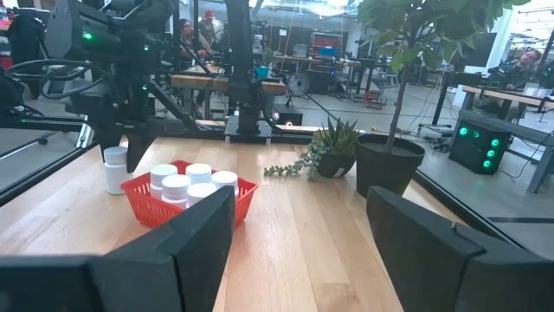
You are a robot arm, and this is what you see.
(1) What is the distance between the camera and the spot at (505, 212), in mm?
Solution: 2239 millimeters
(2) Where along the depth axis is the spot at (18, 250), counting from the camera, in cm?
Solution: 31.6 centimeters
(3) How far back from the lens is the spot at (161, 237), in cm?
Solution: 6.5 centimeters
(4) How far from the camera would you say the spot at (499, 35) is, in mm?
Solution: 3450 millimeters
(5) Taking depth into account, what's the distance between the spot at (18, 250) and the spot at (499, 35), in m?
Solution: 4.676 meters
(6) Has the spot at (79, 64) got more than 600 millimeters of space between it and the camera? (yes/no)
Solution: no
